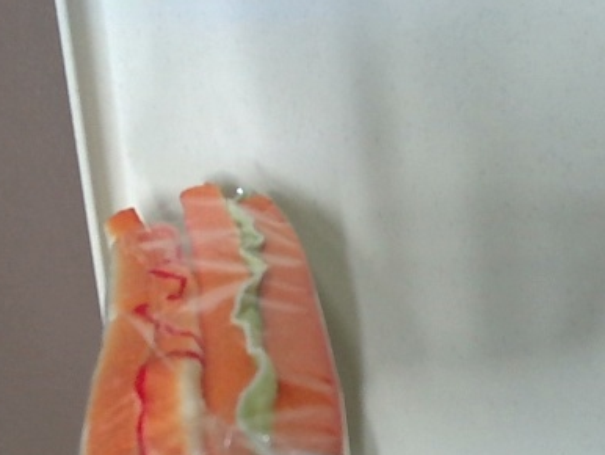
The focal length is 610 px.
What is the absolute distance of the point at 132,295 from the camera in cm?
12.6

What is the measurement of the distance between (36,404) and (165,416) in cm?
15.8

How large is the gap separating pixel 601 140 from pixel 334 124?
77 millimetres

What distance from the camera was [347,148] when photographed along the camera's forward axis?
0.188m

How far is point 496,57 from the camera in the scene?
176mm

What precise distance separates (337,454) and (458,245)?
10.0cm

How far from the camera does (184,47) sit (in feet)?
0.617

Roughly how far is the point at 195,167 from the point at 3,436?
0.144 metres

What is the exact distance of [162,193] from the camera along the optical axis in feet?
0.659

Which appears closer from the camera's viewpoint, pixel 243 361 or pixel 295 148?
pixel 243 361

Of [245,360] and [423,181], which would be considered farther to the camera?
[423,181]

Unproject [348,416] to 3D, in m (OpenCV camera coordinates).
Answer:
(0.016, 0.067, 0.211)

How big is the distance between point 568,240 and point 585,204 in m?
0.012

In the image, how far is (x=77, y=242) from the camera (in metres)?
0.212

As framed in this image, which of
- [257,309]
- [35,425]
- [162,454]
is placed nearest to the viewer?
[162,454]

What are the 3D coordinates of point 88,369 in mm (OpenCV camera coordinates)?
(-82, 54, 224)

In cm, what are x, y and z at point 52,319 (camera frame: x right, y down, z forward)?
(-9.4, 3.4, 22.2)

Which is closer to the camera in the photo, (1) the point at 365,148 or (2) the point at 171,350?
(2) the point at 171,350

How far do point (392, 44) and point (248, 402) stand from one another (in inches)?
4.61

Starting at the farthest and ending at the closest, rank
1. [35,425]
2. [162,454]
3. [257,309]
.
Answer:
[35,425]
[257,309]
[162,454]

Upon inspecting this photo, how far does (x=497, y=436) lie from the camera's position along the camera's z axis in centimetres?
20.4

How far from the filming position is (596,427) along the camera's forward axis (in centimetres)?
19.8

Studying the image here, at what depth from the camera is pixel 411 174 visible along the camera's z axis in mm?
187
